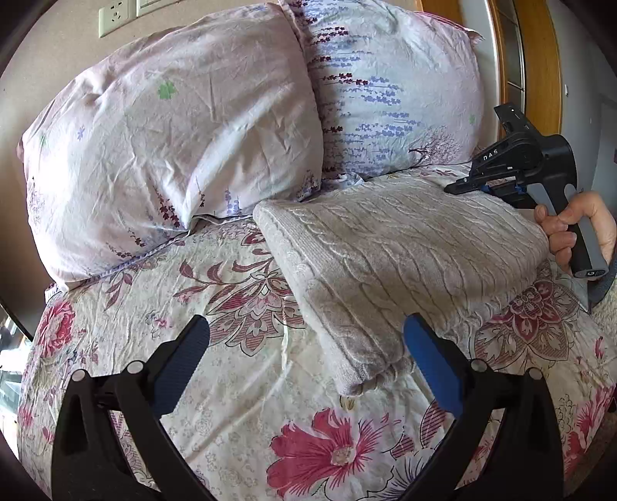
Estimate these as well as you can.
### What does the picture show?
A bed with floral bedding, two pillows and a folded cable-knit item, with black gripper fingers in front and a hand holding another black device at the right.

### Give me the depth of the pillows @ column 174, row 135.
The camera sees the pillows @ column 174, row 135 at a depth of 22.1 centimeters.

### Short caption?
Handheld gripper above a flowery bed

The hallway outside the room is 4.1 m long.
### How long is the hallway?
4.1 m

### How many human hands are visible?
There is one human hand visible.

